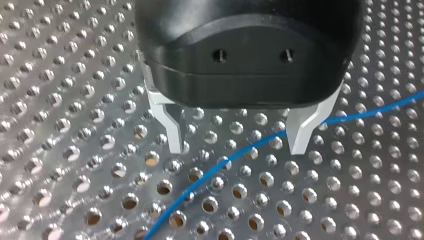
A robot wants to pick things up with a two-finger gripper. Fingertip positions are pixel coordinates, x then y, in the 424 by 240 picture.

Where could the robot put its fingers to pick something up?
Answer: [[194, 161], [221, 195]]

